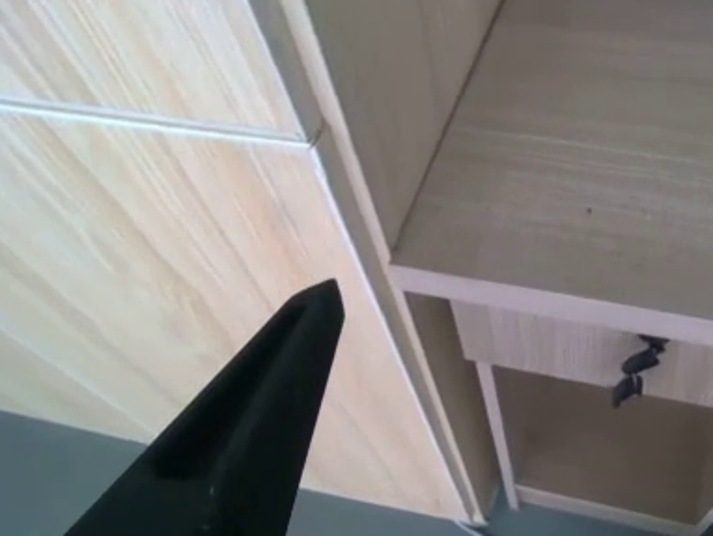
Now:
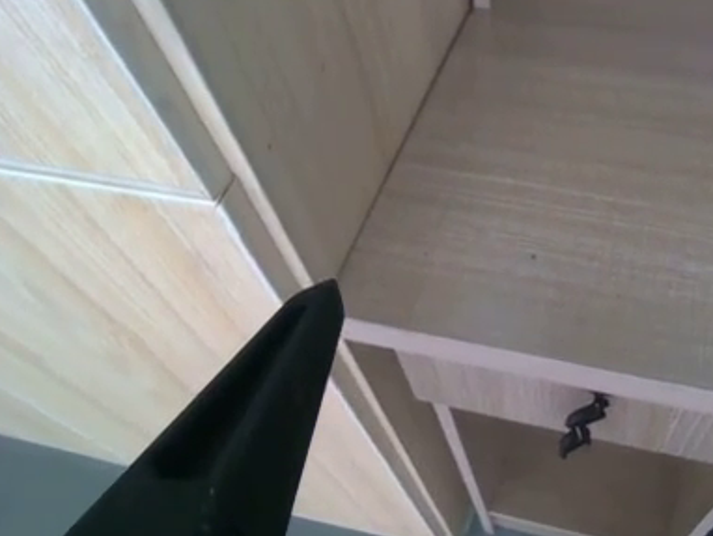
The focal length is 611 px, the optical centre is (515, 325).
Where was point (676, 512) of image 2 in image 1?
[700, 483]
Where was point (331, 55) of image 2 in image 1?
[403, 12]
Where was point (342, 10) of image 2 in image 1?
out of view
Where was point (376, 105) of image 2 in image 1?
[434, 67]
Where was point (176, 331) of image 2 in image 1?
[242, 288]
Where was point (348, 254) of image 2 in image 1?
[410, 210]
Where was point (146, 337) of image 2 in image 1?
[209, 296]
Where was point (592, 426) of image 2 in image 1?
[644, 375]
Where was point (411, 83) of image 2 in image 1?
[462, 49]
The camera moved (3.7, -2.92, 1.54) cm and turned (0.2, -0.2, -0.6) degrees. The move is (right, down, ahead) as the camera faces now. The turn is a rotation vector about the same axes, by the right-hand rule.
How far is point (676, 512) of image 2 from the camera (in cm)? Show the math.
Same point in image 1: (700, 483)
Lens distortion: small
Corrected for the turn = (700, 483) rotated by (-0.2, 0.2, 0.6) degrees = (701, 487)
Disparity in x = 701 - 676 = 25 px
Pixels from centre = 701 - 515 = 186 px
Depth = (focal length * move right - pixels from centre * move ahead) / disparity = (611 * 3.7 - 186 * 1.54) / 25 = (2260.7 - 286.44) / 25 = 1974.26 / 25 = 79.0 cm
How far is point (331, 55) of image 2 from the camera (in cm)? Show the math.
Same point in image 1: (403, 12)
Lens distortion: small
Corrected for the turn = (403, 12) rotated by (-0.2, 0.2, 0.6) degrees = (409, 14)
Disparity in x = 409 - 331 = 78 px
Pixels from centre = 409 - 515 = -106 px
Depth = (focal length * move right - pixels from centre * move ahead) / disparity = (611 * 3.7 - (-106) * 1.54) / 78 = (2260.7 - (-163.24)) / 78 = 2423.94 / 78 = 31.1 cm
